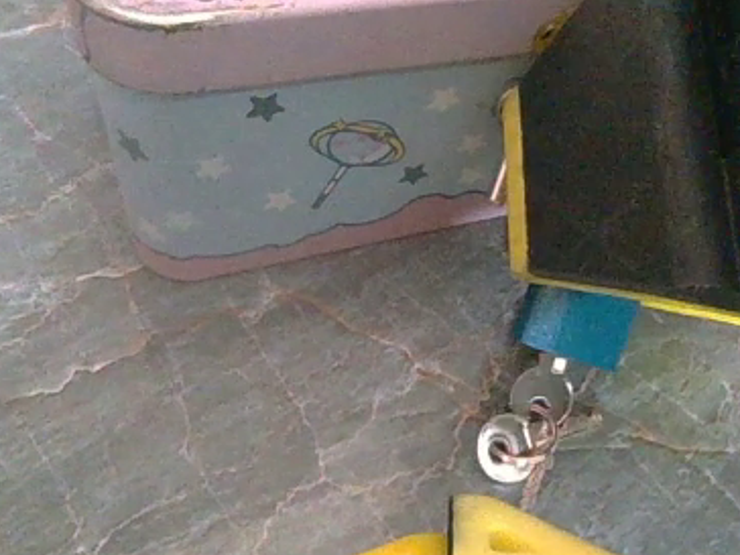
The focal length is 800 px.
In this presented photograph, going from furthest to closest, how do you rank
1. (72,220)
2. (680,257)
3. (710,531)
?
1. (72,220)
2. (710,531)
3. (680,257)

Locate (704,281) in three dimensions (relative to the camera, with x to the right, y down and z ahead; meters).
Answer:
(0.042, 0.001, 0.098)

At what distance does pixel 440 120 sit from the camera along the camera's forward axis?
157 millimetres

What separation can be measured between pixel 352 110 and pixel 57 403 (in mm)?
81

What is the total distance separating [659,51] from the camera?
0.109m

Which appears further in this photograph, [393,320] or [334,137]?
[393,320]

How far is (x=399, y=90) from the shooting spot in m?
0.146

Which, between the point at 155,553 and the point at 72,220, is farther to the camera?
the point at 72,220

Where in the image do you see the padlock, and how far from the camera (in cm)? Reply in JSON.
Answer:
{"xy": [576, 324], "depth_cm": 15.1}

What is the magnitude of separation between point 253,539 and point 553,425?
6.5 cm

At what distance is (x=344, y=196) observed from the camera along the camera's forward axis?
0.169 meters

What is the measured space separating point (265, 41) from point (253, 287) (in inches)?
2.65

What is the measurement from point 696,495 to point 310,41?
0.121m

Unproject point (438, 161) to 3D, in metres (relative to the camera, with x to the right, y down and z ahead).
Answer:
(0.015, -0.025, 0.169)

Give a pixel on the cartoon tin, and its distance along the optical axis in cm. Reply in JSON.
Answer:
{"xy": [289, 153], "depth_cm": 15.2}

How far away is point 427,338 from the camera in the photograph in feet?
0.586

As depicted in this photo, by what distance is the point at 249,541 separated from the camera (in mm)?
151

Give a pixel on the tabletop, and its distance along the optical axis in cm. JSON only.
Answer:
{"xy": [45, 438], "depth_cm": 15.8}

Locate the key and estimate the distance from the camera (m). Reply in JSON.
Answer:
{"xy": [509, 450], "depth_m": 0.163}

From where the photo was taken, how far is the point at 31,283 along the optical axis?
6.87 inches

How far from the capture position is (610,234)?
112 millimetres
